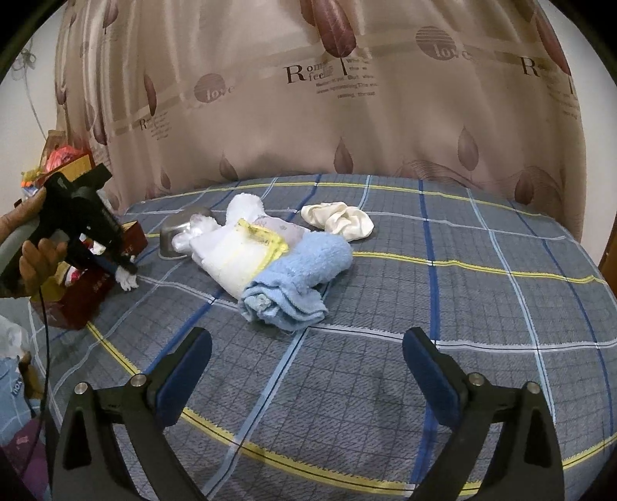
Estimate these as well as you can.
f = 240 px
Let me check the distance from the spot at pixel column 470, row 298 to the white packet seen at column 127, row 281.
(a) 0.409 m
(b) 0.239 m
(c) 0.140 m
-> (a)
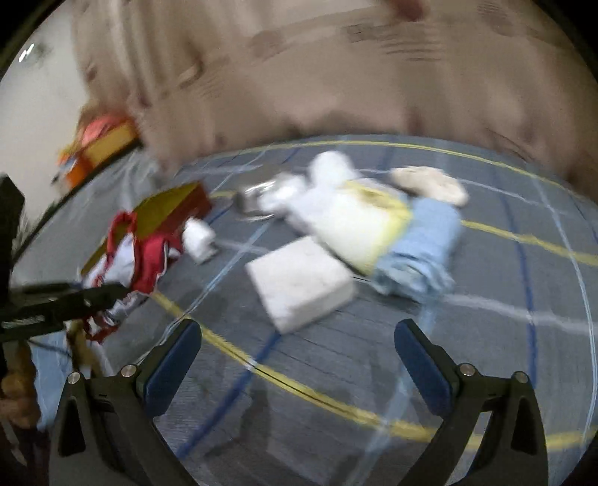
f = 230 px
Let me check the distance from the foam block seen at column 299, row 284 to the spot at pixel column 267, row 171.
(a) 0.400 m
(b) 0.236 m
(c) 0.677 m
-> (b)
